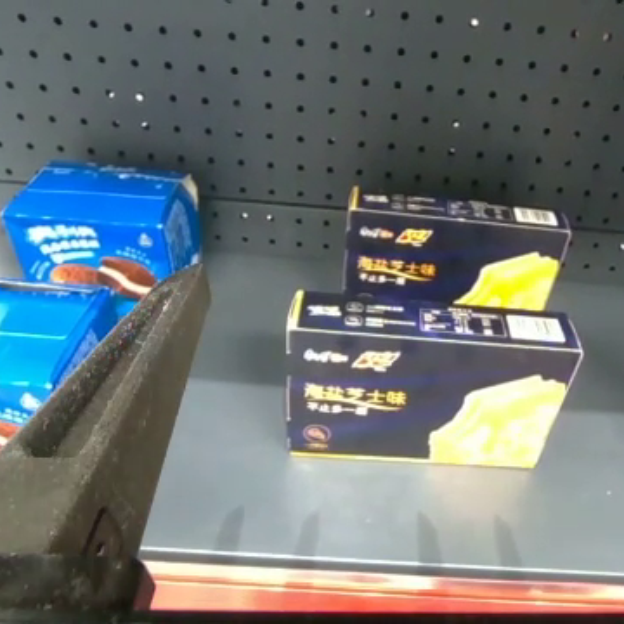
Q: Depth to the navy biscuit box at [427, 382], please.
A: around 318 mm
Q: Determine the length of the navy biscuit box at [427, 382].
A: around 159 mm
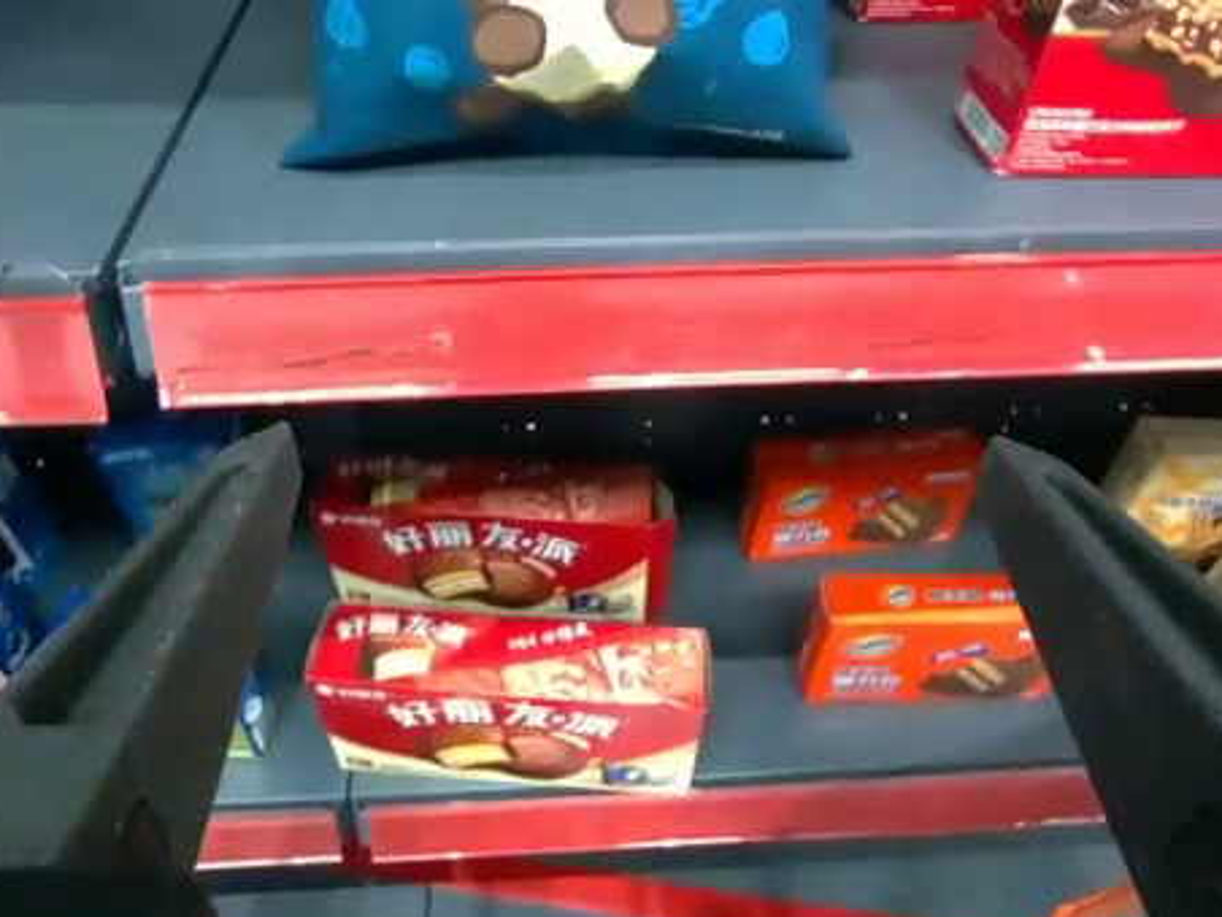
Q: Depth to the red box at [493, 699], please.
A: around 523 mm
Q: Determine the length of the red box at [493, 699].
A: around 234 mm
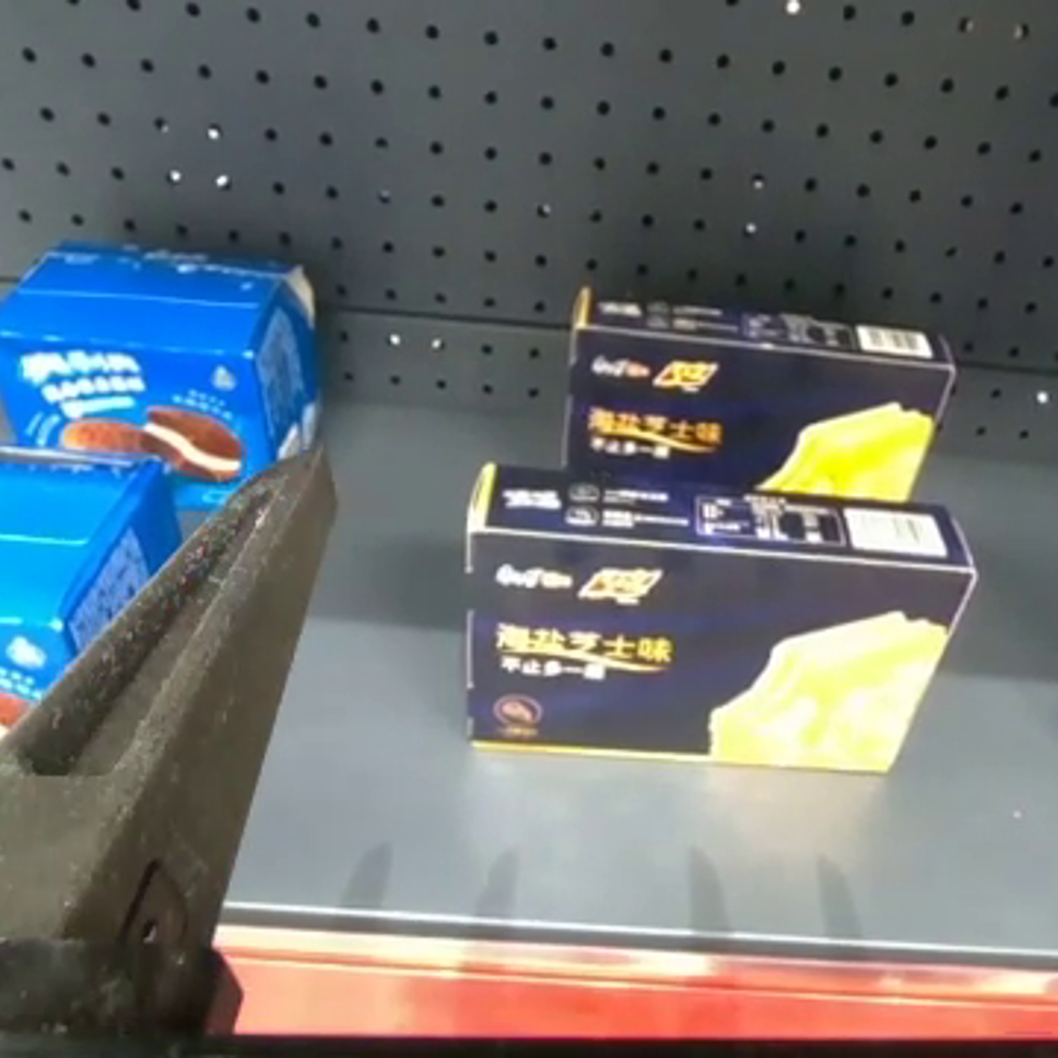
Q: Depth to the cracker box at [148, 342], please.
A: around 382 mm
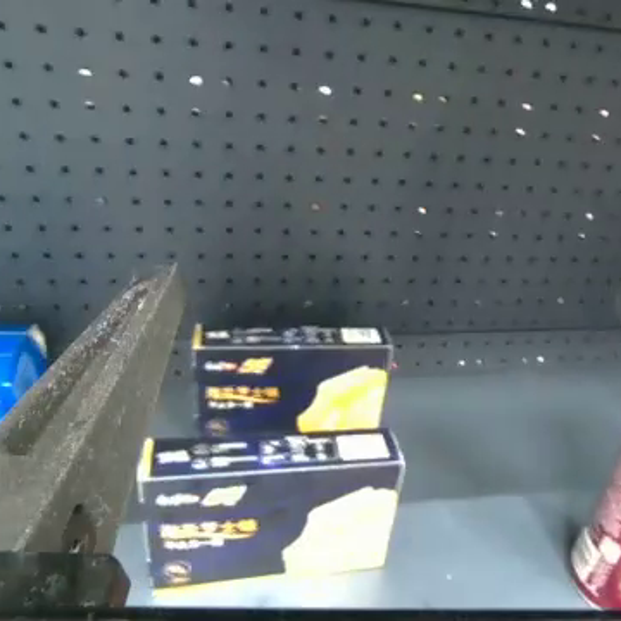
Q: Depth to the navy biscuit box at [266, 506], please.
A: around 390 mm
